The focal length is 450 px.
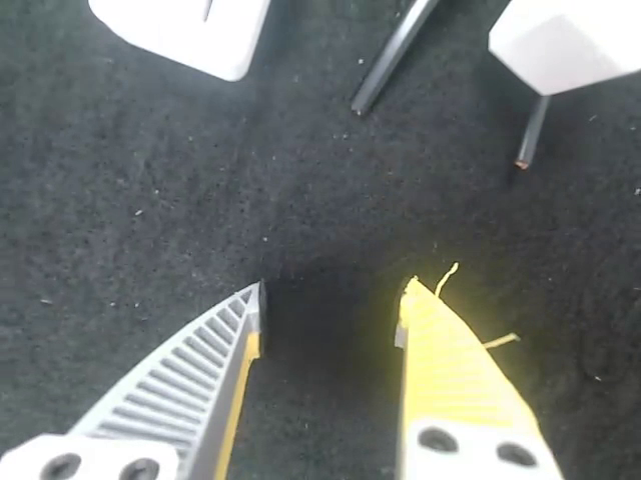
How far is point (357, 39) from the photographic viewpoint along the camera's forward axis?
11.0 centimetres

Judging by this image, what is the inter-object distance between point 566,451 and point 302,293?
0.321ft

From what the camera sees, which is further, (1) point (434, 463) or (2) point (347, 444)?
(2) point (347, 444)

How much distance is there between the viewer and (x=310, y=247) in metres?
0.121

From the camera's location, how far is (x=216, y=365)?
0.094 m

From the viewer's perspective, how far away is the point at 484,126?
0.117m

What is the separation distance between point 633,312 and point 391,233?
7.7cm

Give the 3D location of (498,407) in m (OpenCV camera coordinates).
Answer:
(0.034, 0.031, 0.082)

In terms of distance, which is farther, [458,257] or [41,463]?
[458,257]

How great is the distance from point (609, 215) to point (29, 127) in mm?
152

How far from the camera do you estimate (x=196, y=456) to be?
0.243 feet

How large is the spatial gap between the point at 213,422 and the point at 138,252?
0.053 meters

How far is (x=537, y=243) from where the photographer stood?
0.412ft

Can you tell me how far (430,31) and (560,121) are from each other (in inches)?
1.64

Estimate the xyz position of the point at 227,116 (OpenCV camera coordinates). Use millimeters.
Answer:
(-20, -29, 112)

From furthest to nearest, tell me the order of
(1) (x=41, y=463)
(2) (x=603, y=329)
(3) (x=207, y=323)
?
(2) (x=603, y=329) > (3) (x=207, y=323) > (1) (x=41, y=463)

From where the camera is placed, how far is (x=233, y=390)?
9.6 centimetres

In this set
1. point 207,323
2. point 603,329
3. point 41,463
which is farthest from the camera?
point 603,329

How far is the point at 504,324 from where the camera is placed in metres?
0.130

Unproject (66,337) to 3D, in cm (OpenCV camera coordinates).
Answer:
(-6.5, 2.8, 12.2)

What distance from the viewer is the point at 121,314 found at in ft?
0.399

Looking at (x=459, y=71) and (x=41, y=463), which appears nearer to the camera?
(x=41, y=463)
